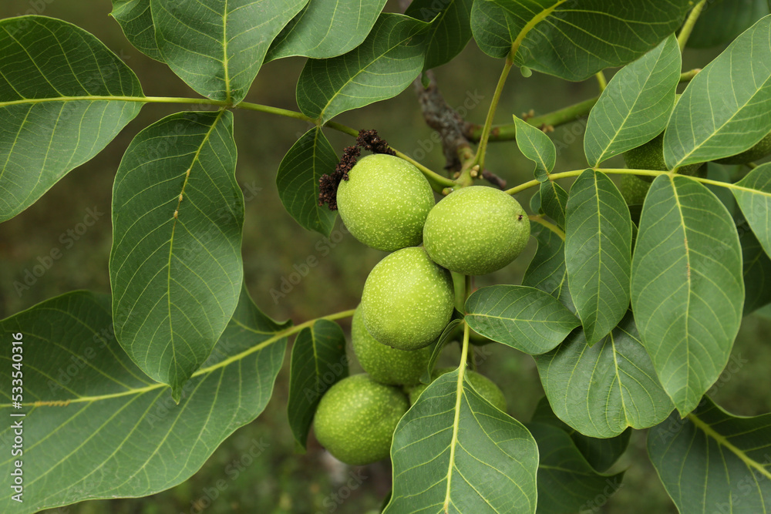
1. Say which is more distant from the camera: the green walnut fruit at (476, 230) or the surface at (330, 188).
surface at (330, 188)
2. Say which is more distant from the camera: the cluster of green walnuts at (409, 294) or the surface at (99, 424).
surface at (99, 424)
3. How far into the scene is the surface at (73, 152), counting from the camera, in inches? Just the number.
12
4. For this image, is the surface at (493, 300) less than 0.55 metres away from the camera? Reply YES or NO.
YES
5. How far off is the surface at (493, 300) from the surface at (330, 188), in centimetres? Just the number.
10
